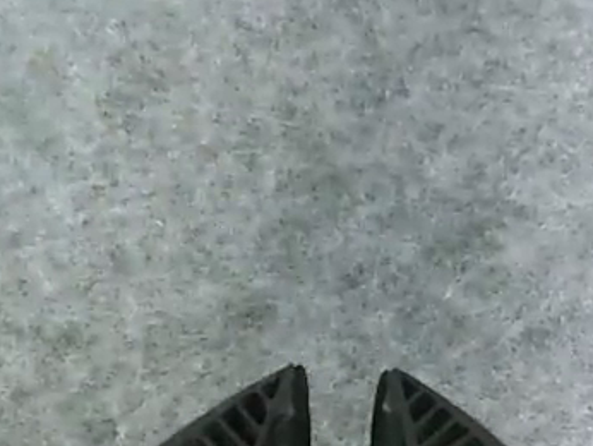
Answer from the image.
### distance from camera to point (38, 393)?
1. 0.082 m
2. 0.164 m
2

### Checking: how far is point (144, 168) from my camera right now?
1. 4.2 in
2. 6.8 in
2

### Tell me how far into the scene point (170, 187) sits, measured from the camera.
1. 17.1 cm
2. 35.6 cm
1

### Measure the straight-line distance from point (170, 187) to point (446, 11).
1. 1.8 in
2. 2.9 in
2

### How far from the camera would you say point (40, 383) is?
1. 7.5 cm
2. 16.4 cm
2

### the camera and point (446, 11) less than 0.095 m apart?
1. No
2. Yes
1

